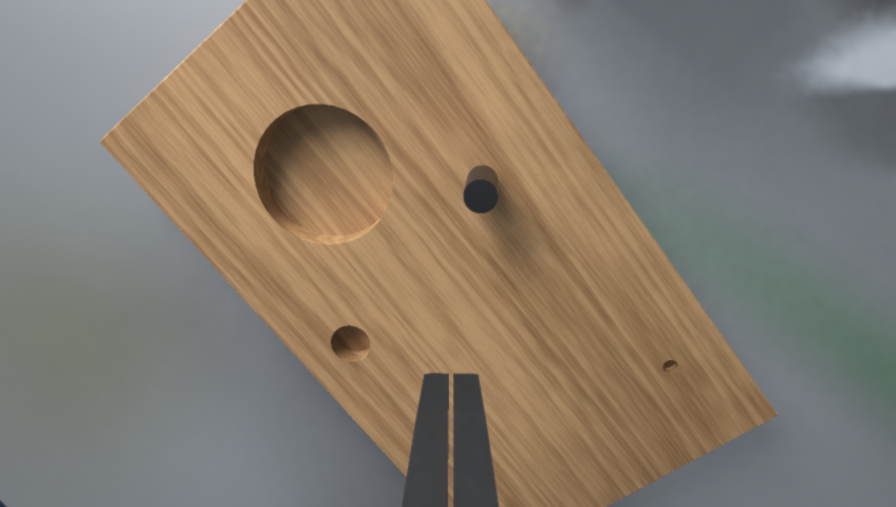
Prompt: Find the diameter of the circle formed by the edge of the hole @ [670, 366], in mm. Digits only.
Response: 5

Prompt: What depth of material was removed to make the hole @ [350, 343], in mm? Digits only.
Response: 8

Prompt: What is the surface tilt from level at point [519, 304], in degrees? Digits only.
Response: 0

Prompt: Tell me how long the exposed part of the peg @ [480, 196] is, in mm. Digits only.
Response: 23

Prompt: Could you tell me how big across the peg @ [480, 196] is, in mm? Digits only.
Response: 10

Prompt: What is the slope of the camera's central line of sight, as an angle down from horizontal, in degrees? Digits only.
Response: 71

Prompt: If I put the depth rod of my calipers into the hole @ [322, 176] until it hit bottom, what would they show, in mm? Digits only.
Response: 10

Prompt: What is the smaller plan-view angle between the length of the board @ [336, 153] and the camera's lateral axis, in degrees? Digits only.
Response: 52

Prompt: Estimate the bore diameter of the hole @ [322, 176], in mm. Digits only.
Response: 46

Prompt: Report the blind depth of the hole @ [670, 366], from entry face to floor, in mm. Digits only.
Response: 4

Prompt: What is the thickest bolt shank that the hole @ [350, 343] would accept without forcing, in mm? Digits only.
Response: 14

